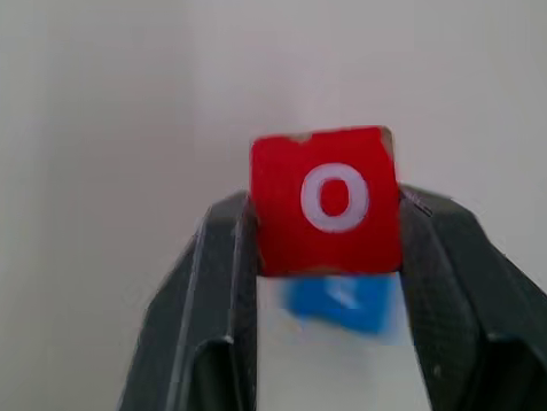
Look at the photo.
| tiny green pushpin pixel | Tiny green pushpin not visible. |
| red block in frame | Yes. |
